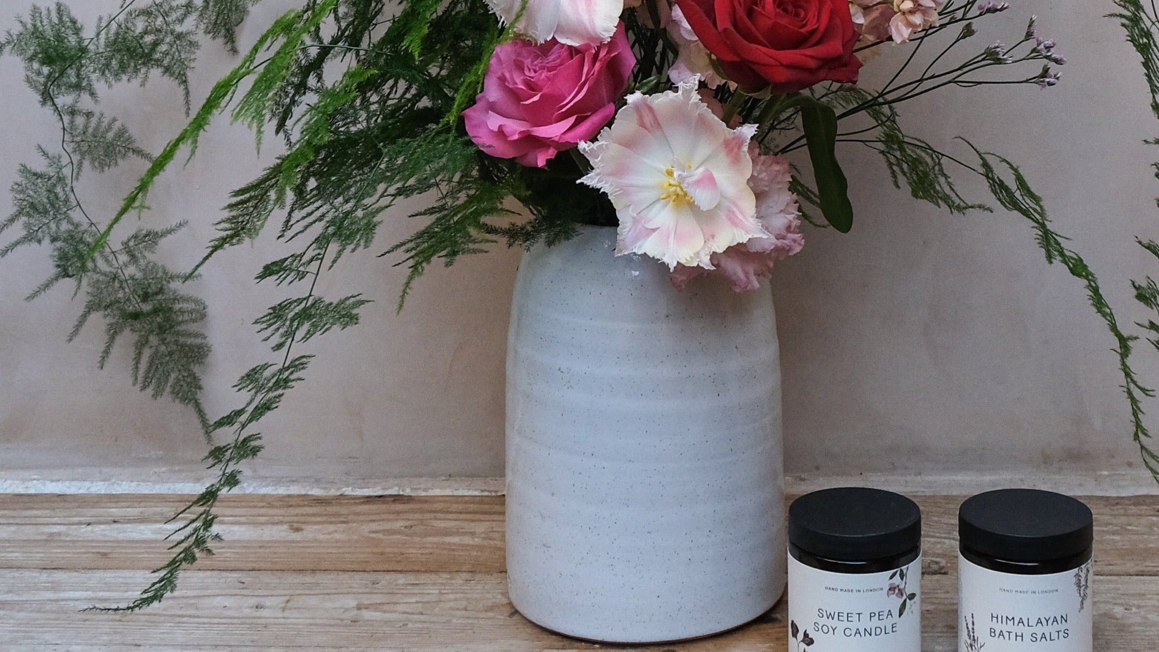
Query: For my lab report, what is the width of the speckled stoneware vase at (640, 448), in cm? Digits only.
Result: 14.1
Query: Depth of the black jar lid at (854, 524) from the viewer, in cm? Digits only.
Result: 98.9
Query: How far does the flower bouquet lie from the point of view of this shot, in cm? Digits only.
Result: 98.5
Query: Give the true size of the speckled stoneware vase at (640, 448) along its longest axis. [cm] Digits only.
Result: 21.2
